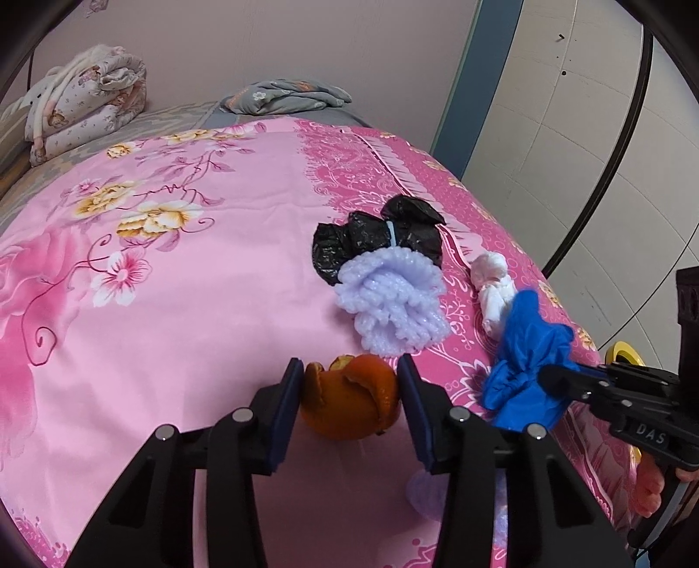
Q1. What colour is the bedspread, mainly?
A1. Pink.

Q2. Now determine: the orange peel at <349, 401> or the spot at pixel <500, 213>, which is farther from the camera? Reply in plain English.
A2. The spot at pixel <500, 213> lies farther out.

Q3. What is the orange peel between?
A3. The orange peel is between the two black gripper jaws.

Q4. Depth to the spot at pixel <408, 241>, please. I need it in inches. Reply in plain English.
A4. Close to 8.3 inches.

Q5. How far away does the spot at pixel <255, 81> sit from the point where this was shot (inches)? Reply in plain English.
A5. Its depth is about 40.9 inches.

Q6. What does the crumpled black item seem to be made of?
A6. It seems to be made of thin plastic, like a bag.

